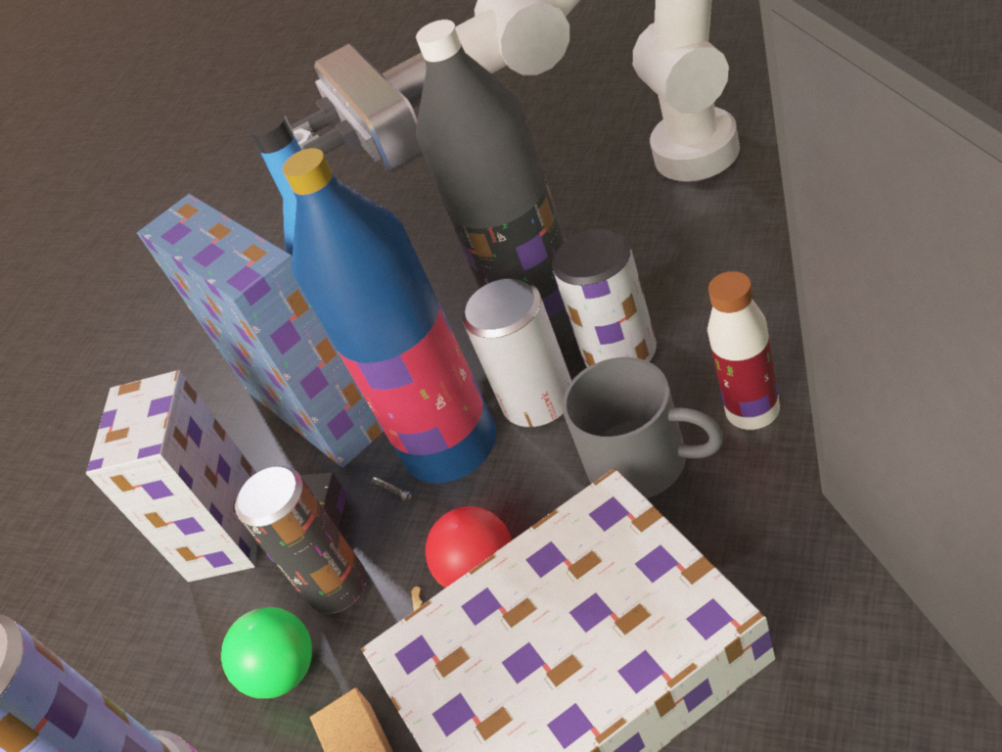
Which sits further from the lens, the can at pixel 301,539 or point 46,42? Answer in a sentence.
Between point 46,42 and the can at pixel 301,539, the greater distance from the camera belongs to point 46,42.
Which sits further from the lens, point 885,1 or the bottle at pixel 742,352? Answer in a sentence.
Between the bottle at pixel 742,352 and point 885,1, the greater distance from the camera belongs to point 885,1.
Which sits further from the lens, point 935,667 or the bolt at pixel 393,489? Answer in a sentence.
Between the bolt at pixel 393,489 and point 935,667, the greater distance from the camera belongs to the bolt at pixel 393,489.
Which sits further from the lens, point 239,277 or point 237,370? Answer in a sentence.
Between point 237,370 and point 239,277, the greater distance from the camera belongs to point 237,370.
Say the depth of the box at pixel 174,475. In centimeters, please. Answer in a sentence.
Along the camera's viewing axis, the box at pixel 174,475 is 81.5cm out.
